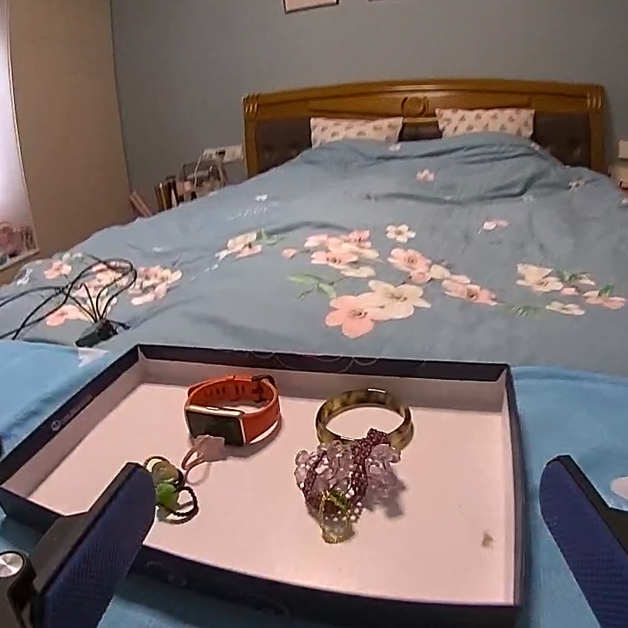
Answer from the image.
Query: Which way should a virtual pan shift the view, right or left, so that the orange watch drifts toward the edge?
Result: right
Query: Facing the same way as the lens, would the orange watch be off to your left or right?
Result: left
